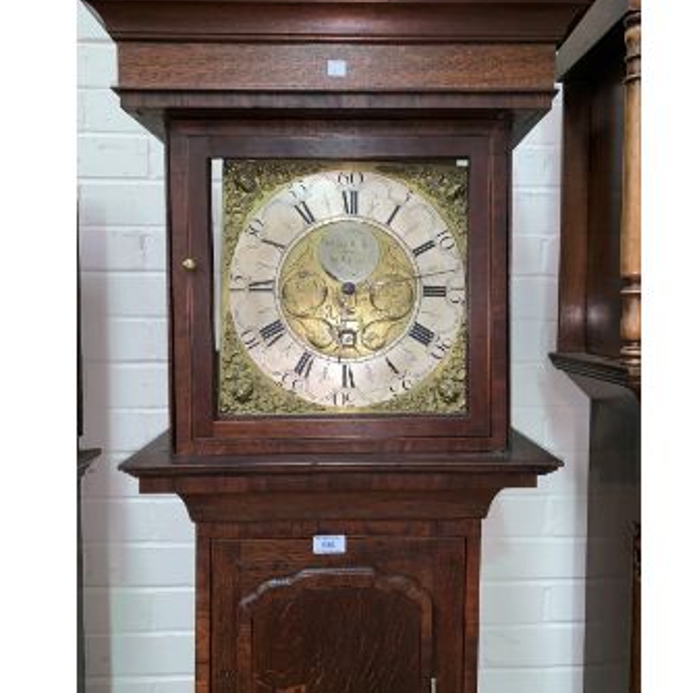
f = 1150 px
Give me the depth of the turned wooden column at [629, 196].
about 1.41 m
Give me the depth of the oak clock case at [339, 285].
about 1.43 m
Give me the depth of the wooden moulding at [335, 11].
about 1.36 m
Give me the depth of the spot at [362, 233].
about 1.43 m
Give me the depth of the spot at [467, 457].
about 1.42 m
